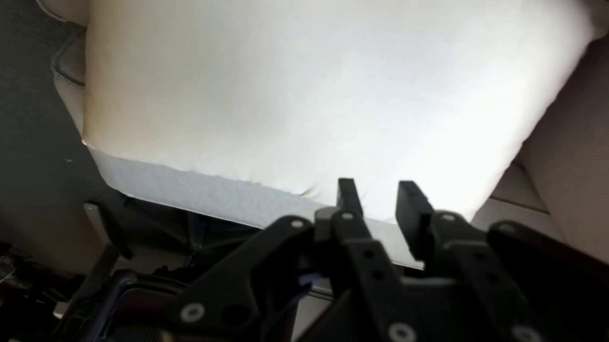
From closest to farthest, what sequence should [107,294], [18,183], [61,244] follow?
[107,294], [18,183], [61,244]

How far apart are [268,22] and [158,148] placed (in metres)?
0.189

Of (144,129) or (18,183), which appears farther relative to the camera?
(18,183)

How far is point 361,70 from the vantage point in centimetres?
31.1

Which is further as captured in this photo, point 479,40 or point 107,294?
point 107,294

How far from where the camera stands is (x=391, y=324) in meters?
0.071

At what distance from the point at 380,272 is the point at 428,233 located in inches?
1.77

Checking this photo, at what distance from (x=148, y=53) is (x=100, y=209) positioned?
5.646ft

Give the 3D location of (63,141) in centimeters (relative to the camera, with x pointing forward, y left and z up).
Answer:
(139.0, 96.7, 12.0)

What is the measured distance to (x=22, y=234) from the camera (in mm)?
2165

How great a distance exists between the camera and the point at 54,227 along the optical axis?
80.05 inches

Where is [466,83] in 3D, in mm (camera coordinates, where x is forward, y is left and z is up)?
(305, -139, 77)

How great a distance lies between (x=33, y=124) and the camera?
4.366 ft

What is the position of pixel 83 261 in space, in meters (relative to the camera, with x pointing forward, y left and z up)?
(2.381, 1.524, -0.616)

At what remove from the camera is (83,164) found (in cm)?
149.9

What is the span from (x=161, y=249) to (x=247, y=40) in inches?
79.06

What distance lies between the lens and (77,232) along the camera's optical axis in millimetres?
2036

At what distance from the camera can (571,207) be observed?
1.201 ft

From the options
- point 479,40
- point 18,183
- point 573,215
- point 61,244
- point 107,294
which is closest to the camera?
point 479,40

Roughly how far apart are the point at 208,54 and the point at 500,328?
0.315 m

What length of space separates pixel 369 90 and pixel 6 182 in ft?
6.769

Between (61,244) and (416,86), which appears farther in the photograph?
(61,244)

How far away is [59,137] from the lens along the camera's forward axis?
1.372 meters
